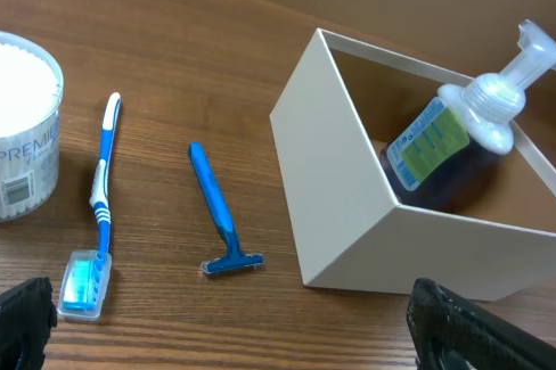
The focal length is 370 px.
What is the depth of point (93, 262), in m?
0.216
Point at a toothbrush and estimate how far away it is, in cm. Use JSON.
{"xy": [87, 278], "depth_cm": 20.8}
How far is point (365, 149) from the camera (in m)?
0.222
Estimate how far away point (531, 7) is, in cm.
62.2
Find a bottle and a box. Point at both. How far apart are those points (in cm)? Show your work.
Bottle: at (456, 140), depth ≈ 30.6 cm
Box: at (509, 239), depth ≈ 22.5 cm
Offset across the image ≈ 6.8 cm
Depth offset = 30.6 − 22.5 = 8.1 cm
Total distance = √(offset across the image² + depth offset²) = √(6.8² + 8.1²) = 10.6 cm
